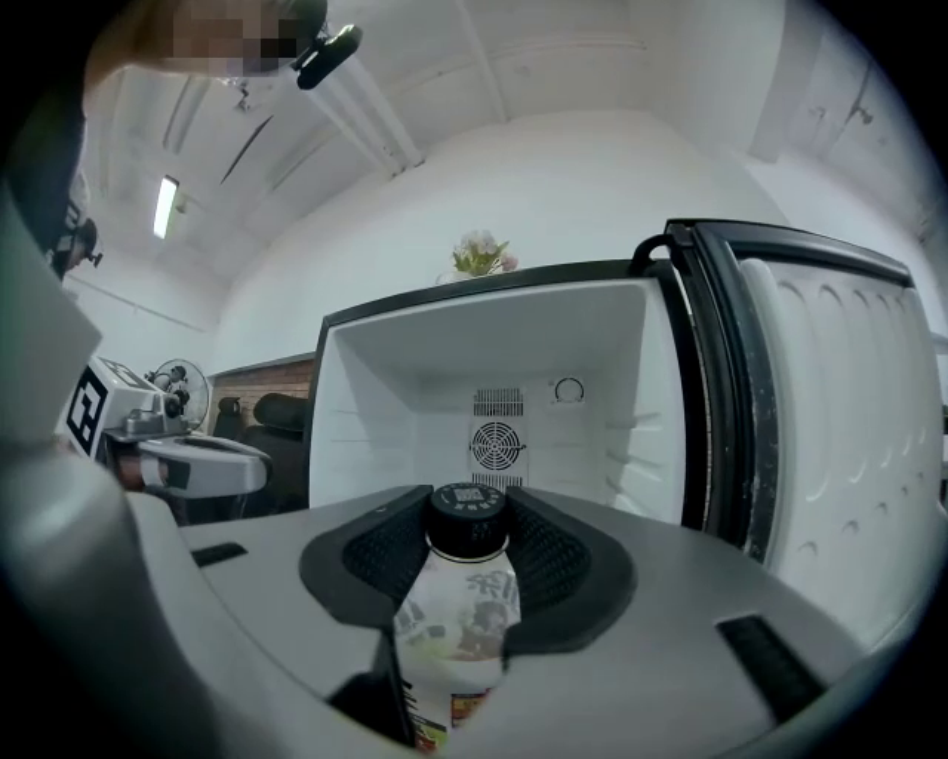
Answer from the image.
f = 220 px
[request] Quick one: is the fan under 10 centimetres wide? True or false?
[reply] True
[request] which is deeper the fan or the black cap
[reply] The fan
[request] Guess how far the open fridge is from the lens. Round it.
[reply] 36 centimetres
